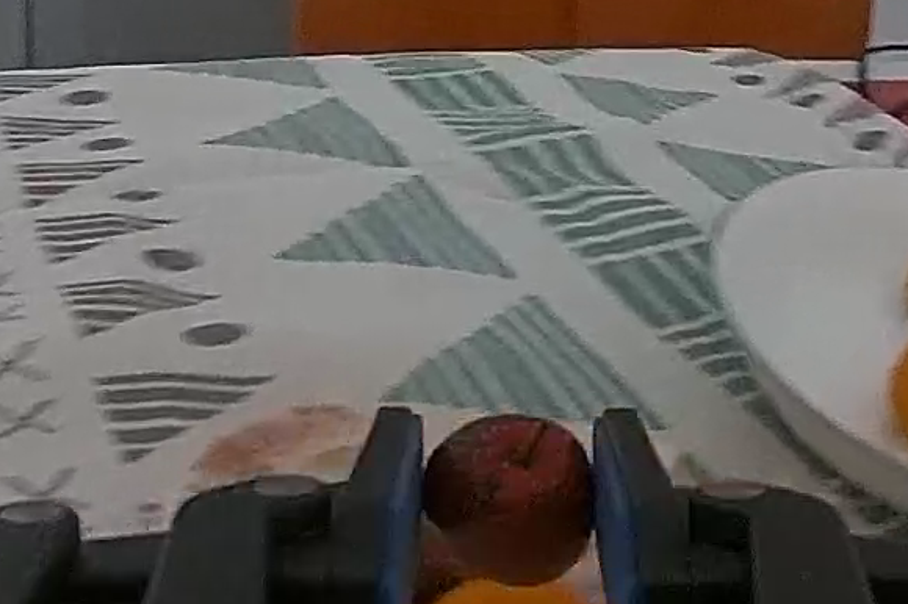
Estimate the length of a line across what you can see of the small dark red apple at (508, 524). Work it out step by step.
Real span ≈ 2.0 cm
Edges: (508, 415), (508, 584)
Apparent span = 584 - 415 = 169 px
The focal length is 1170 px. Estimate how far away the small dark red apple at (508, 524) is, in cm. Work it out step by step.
Depth = focal length · real span / apparent span = 1170 · 2.0 / 169 = 13.8 cm
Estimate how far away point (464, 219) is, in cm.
42.5
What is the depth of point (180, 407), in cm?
30.4
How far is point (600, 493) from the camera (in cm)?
12.3
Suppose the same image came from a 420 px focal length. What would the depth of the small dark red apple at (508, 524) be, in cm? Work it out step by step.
Depth = focal length · real span / apparent span = 420 · 2.0 / 169 = 5.0 cm
